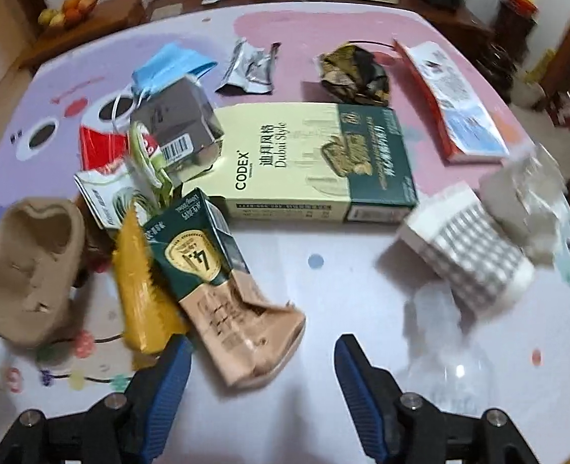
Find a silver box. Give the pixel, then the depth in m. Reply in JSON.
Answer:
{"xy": [181, 124], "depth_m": 0.191}

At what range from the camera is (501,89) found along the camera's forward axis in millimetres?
1182

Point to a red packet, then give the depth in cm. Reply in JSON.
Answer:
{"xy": [100, 146], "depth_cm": 18.8}

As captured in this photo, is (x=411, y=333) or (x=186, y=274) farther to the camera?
(x=411, y=333)

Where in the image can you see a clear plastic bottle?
(448, 356)

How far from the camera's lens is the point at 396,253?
205mm

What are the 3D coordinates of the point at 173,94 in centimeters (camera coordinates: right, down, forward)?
(-8.6, -11.1, 21.9)

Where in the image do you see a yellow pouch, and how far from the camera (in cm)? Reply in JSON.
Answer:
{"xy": [140, 291], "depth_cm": 11.6}

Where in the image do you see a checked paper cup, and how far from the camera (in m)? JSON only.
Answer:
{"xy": [469, 255], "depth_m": 0.158}

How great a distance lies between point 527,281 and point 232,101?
27.6 centimetres

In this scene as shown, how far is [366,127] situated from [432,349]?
0.16 m

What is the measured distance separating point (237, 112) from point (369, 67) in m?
0.12

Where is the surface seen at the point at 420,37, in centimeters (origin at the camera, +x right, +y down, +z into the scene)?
(20.7, -29.4, 36.6)

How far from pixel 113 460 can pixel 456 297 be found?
214 mm

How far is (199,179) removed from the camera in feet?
0.63

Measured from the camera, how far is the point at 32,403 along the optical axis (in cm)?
14.3

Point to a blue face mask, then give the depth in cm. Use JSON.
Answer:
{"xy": [171, 63], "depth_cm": 27.7}

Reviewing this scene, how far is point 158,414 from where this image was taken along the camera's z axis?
0.07 m

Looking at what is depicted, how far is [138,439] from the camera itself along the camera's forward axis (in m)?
0.05

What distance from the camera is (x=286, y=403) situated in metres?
0.16

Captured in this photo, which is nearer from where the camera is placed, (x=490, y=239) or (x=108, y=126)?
(x=490, y=239)

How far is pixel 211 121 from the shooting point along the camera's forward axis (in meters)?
0.20

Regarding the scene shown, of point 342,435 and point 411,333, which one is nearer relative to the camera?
point 342,435
